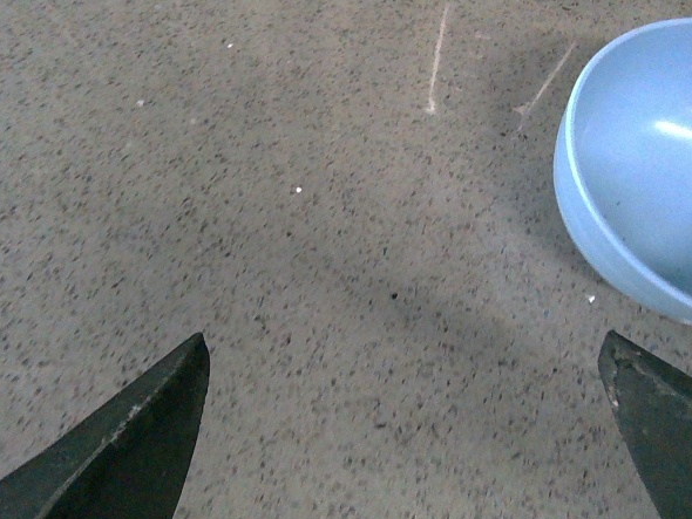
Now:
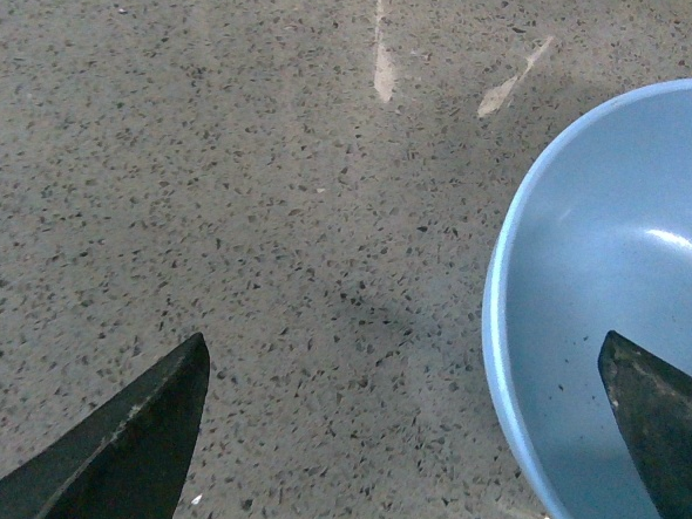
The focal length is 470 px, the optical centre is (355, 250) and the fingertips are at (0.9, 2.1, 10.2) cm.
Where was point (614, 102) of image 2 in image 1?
[630, 33]
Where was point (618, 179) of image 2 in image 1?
[641, 88]
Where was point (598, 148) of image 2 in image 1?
[626, 66]
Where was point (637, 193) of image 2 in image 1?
[655, 99]
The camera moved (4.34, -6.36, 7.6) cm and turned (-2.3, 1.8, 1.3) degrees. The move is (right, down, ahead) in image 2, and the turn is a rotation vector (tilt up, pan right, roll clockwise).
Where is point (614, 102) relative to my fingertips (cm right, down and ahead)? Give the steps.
Match in image 1: (630, 33)
Lens distortion: small
Corrected for the turn = (630, 33) rotated by (2.3, -1.8, -1.3) degrees = (611, 8)
Parallax in y = 8 - 102 = -94 px
Pixels from centre = 8 - 250 = -242 px
Depth = (focal length · move down - pixels from centre · move ahead) / parallax = (470 · (-6.36) - (-242) · 7.6) / (-94) = (-2989.2 - (-1839.2)) / (-94) = -1150 / (-94) = 12.2 cm
Right of the camera = (x - centre x) · depth / focal length = (614 - 355) · 12.2 / 470 = 6.7 cm
Down from the camera = (y - centre y) · depth / focal length = (102 - 250) · 12.2 / 470 = -3.8 cm
Offset = (right, down, depth) - fingertips = (6.7, -3.8, 12.2) - (0.9, 2.1, 10.2) = (5.8, -5.9, 2.0) cm
Between the fingers? no
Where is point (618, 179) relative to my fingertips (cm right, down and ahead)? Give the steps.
Match in image 1: (641, 88)
Lens distortion: small
Corrected for the turn = (641, 88) rotated by (2.3, -1.8, -1.3) degrees = (621, 63)
Parallax in y = 63 - 179 = -116 px
Pixels from centre = 63 - 250 = -187 px
Depth = (focal length · move down - pixels from centre · move ahead) / parallax = (470 · (-6.36) - (-187) · 7.6) / (-116) = (-2989.2 - (-1421.2)) / (-116) = -1568 / (-116) = 13.5 cm
Right of the camera ≈ 7.7 cm
Down from the camera ≈ -2.1 cm
Offset = (right, down, depth) - fingertips = (7.7, -2.1, 13.5) - (0.9, 2.1, 10.2) = (6.8, -4.2, 3.3) cm
Between the fingers? no
